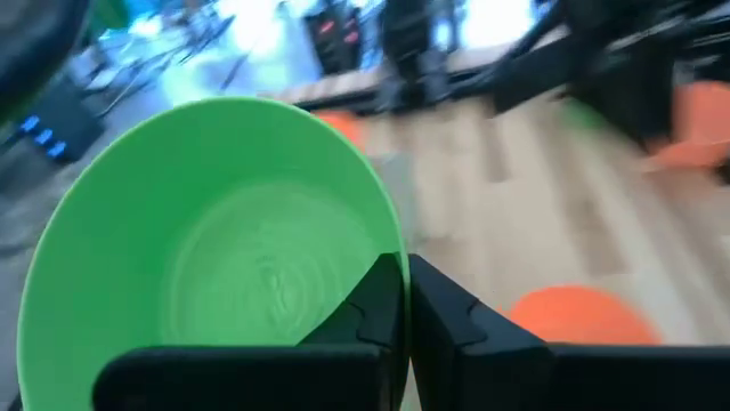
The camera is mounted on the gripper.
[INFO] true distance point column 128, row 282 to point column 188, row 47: 181.2 inches.
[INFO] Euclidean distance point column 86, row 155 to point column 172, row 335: 145.4 inches.
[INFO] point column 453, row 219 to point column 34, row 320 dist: 16.5 inches.
